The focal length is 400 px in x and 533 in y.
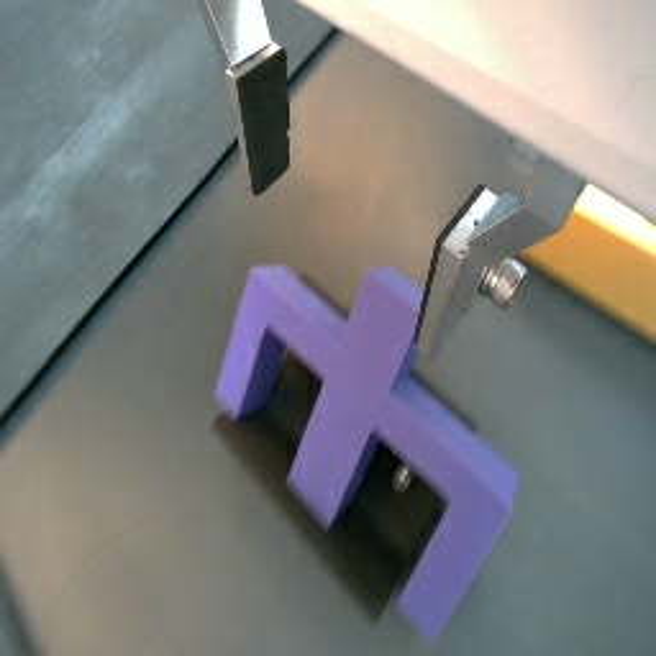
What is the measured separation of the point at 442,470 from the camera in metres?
0.177

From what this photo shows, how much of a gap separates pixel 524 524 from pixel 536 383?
2.64 inches

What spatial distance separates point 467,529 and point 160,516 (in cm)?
18.9

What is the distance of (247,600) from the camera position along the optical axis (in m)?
0.232

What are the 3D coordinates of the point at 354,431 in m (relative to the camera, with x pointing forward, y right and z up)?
(0.198, 0.017, -0.039)

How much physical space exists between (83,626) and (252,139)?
240 millimetres

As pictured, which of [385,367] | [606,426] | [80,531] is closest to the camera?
[385,367]

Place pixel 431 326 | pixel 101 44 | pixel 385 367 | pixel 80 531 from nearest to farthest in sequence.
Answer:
1. pixel 431 326
2. pixel 385 367
3. pixel 80 531
4. pixel 101 44

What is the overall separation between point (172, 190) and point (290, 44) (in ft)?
0.506

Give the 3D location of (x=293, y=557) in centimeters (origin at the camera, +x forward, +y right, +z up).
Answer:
(23.7, -1.6, -10.3)

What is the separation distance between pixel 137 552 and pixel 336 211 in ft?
0.755

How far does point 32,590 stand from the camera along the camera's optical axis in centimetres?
25.2

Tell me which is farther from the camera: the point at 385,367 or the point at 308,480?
the point at 308,480

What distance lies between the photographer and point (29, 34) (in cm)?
28.9

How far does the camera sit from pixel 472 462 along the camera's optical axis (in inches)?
6.89

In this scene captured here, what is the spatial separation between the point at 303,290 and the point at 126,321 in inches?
6.43

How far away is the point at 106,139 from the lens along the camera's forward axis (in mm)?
312

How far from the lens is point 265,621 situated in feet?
0.746

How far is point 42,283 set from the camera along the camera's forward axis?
0.297 meters

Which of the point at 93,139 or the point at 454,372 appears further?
the point at 93,139

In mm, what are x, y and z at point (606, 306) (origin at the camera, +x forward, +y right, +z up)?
(257, 185, 10)

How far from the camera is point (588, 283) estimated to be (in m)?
0.257

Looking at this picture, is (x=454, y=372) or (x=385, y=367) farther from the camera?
(x=454, y=372)
